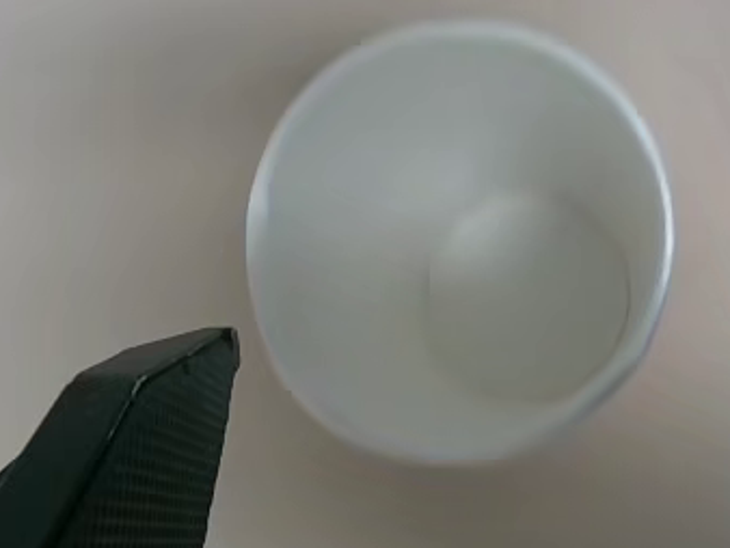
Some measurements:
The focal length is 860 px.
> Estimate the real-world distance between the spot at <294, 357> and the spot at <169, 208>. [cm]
12.4
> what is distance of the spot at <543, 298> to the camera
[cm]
21.7
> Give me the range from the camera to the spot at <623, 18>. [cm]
22.2
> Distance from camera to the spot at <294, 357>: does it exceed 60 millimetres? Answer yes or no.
yes
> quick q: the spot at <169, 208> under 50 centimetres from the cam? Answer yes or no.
yes
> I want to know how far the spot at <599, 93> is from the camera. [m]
0.153
